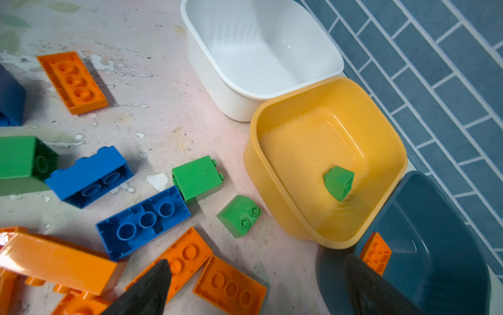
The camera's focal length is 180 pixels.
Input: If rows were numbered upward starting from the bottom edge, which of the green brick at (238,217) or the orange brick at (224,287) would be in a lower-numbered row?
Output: the orange brick
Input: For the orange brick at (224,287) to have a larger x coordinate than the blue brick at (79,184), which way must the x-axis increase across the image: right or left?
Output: right
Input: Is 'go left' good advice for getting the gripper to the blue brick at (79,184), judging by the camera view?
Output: yes
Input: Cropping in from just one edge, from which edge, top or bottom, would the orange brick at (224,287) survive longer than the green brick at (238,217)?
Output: top
